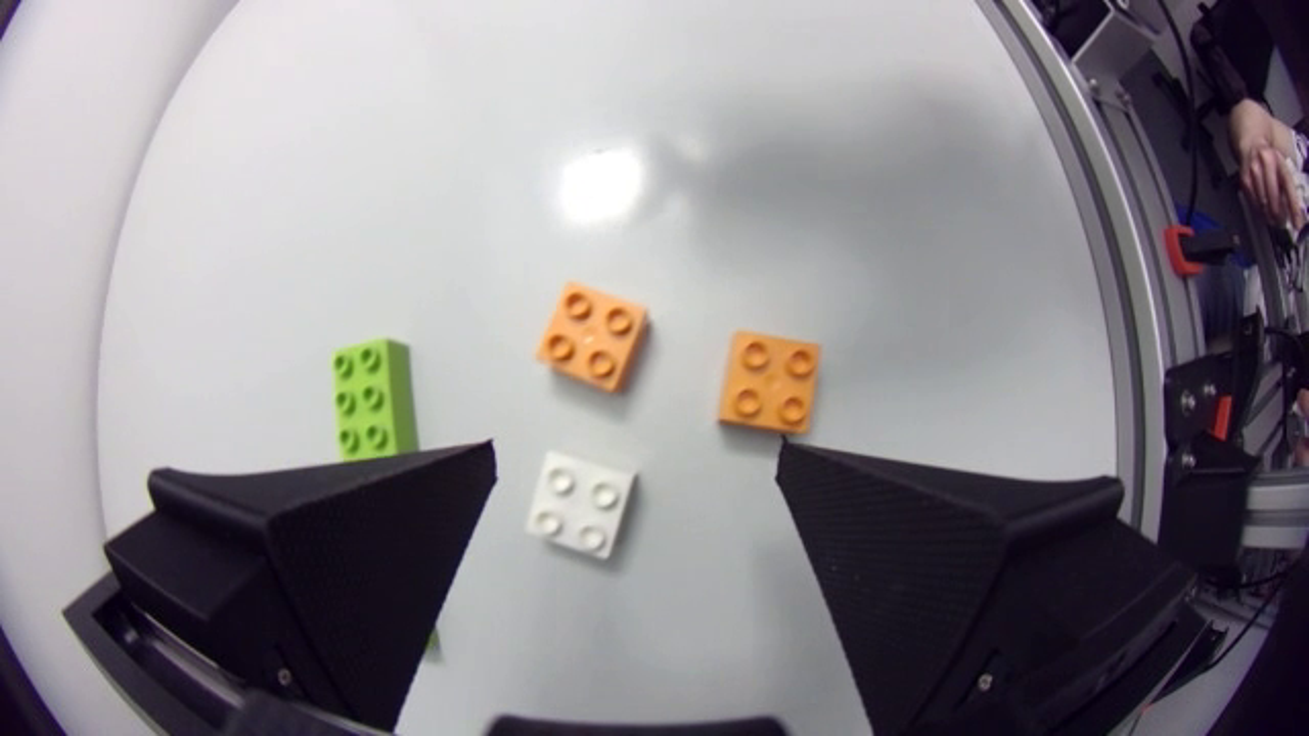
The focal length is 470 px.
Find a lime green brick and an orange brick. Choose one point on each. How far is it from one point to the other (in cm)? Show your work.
Lime green brick: at (371, 364), depth ≈ 16.9 cm
Orange brick: at (770, 381), depth ≈ 15.3 cm
Gap across the image ≈ 15.4 cm
Depth gap = 16.9 - 15.3 = 1.6 cm
Straight-line distance = √(gap across the image² + depth gap²) = √(15.4² + 1.6²) = 15.5 cm
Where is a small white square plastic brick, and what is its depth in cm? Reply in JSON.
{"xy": [579, 501], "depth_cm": 15.2}
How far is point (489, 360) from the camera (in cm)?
18.6
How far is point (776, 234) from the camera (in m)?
0.182
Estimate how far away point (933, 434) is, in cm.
15.9
